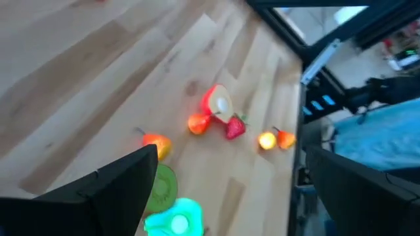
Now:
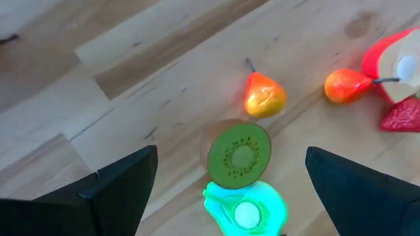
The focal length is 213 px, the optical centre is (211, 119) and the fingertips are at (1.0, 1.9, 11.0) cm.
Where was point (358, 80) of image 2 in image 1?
[203, 118]
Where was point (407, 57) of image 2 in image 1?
[219, 99]
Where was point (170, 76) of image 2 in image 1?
[88, 157]
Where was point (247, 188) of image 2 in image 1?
[172, 207]
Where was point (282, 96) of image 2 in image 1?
[168, 142]
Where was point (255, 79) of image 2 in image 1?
[148, 138]
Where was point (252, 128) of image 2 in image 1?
[159, 167]
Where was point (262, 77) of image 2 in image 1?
[151, 135]
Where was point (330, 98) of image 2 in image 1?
[195, 133]
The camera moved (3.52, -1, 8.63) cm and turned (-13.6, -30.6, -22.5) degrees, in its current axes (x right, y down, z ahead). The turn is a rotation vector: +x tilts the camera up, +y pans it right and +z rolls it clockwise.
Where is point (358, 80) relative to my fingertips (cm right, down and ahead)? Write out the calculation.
Same point in image 1: (203, 118)
Lens distortion: small
Without the rotation = (203, 118) rotated by (13.6, 30.6, 22.5) degrees = (338, 85)
Parallax in x = 338 - 358 = -20 px
Pixels from centre = 338 - 211 = 127 px
Depth = (focal length · move right - pixels from centre · move ahead) / parallax = (213 · 3.52 - 127 · 8.63) / (-20) = (749.76 - 1096.01) / (-20) = -346.25 / (-20) = 17.3 cm
Right of the camera ≈ 12.2 cm
Down from the camera ≈ -3.2 cm
From the fingertips = (right, down, depth) - fingertips = (12.2, -3.2, 17.3) - (1.0, 1.9, 11.0) = (11.2, -5.1, 6.3) cm
Would closing now pinch that exact spot? no
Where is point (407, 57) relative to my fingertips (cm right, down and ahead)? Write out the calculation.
Same point in image 1: (219, 99)
Lens distortion: small, but the shift is too small to rely on once the turn is undone
Estimated depth ≈ 17.6 cm
Right of the camera ≈ 16.4 cm
Down from the camera ≈ -5.2 cm
From the fingertips = (right, down, depth) - fingertips = (16.4, -5.2, 17.6) - (1.0, 1.9, 11.0) = (15.4, -7.1, 6.6) cm
Would closing now pinch that exact spot? no
